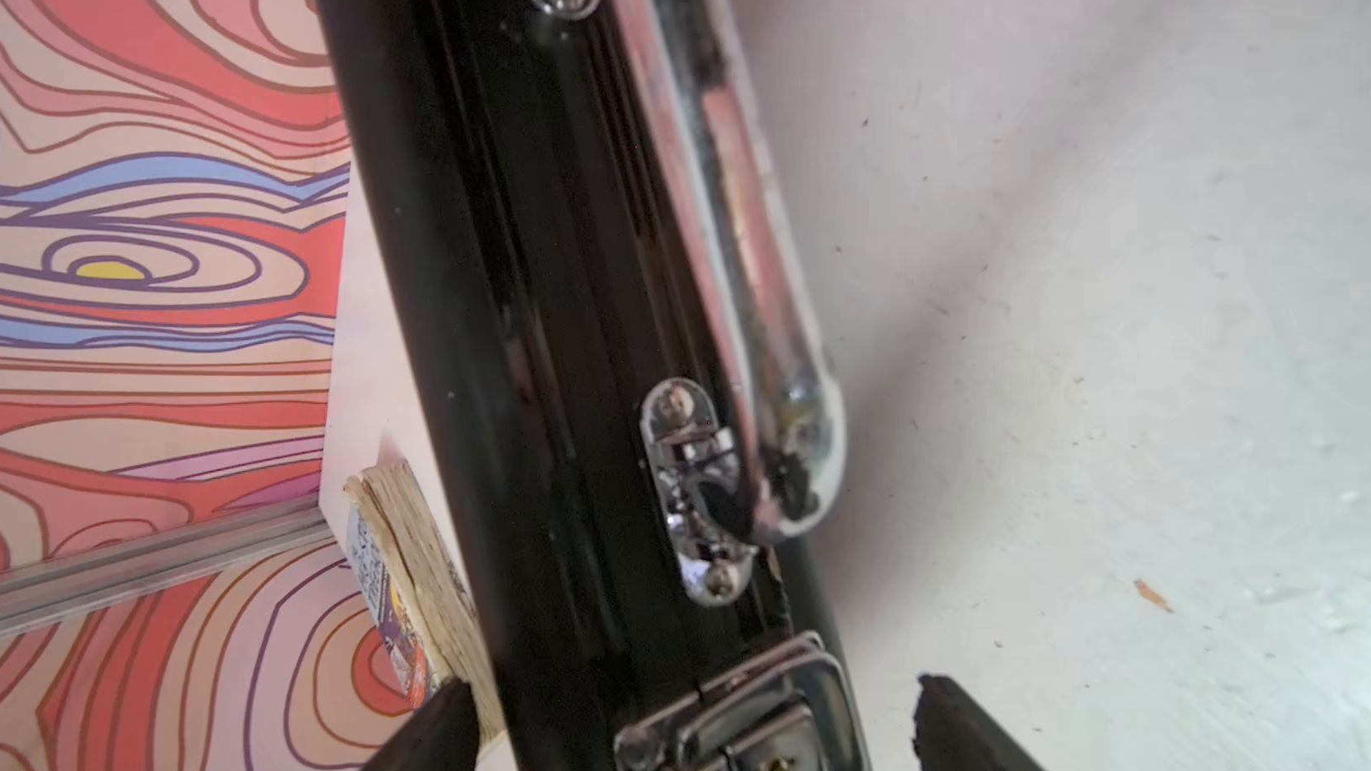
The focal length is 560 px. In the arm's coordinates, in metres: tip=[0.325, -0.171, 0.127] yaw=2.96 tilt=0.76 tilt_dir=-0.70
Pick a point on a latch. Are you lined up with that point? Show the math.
Latch: at (742, 764)
Going straight down, the gripper lands at: (686, 717)
Error right in the picture ≈ 0.011 m
Error up in the picture ≈ -0.003 m
Picture right, in the arm's axes = (cos(yaw), sin(yaw)) = (cos(2.96), sin(2.96)) = (-0.984, 0.181)
Picture up, in the arm's axes = (-sin(yaw), cos(yaw)) = (-0.181, -0.984)
Move = error right × picture right + error up × picture up = 0.011 × (-0.984, 0.181) + (-0.003) × (-0.181, -0.984) = (-0.010, 0.005) m
Target = tip + move = (0.325, -0.171) + (-0.010, 0.005) = (0.315, -0.166) m
Length of the move = √((-0.010)² + 0.005²) = 0.011 m
Lined up (within 0.02 m)? 0.011 < 0.02, so yes
